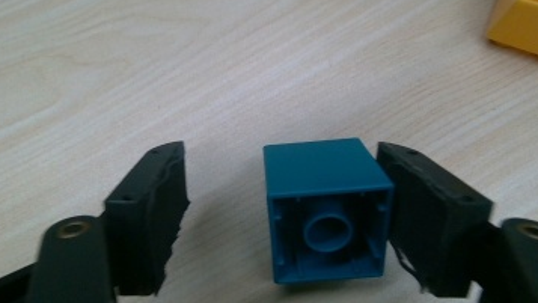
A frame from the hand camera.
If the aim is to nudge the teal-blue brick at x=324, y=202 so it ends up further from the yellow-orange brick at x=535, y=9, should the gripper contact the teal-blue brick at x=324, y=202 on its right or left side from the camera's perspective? right
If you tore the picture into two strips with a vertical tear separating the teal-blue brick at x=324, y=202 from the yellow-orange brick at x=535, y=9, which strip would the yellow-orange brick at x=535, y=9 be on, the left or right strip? right
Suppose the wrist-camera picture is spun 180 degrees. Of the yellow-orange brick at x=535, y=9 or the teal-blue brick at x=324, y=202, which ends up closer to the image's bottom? the yellow-orange brick
